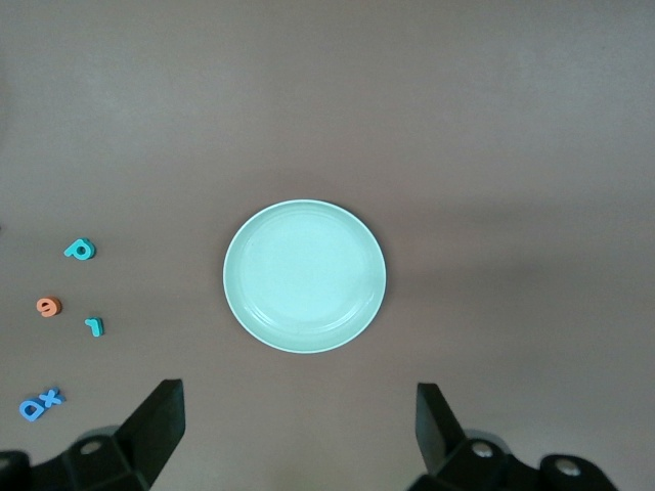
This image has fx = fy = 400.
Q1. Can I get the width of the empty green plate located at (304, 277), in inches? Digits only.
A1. 7.9

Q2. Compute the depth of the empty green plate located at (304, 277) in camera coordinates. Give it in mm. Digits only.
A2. 503

